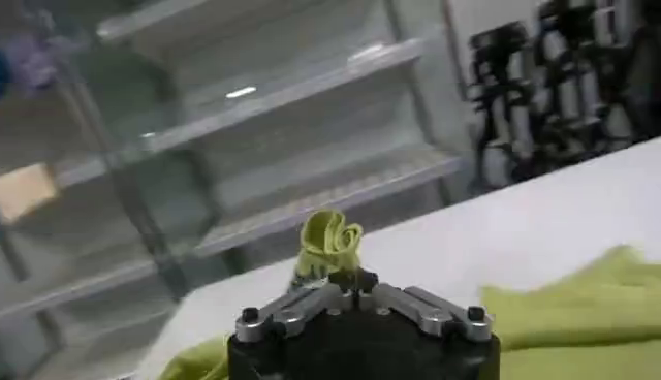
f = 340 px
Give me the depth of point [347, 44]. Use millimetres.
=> Roughly 1326 mm.
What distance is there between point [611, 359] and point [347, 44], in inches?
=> Roughly 50.8 in.
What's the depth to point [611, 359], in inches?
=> Roughly 10.2 in.
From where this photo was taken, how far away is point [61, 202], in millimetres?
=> Roughly 1396 mm.
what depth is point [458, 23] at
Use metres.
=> Roughly 1.462 m.
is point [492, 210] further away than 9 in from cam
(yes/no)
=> Yes.
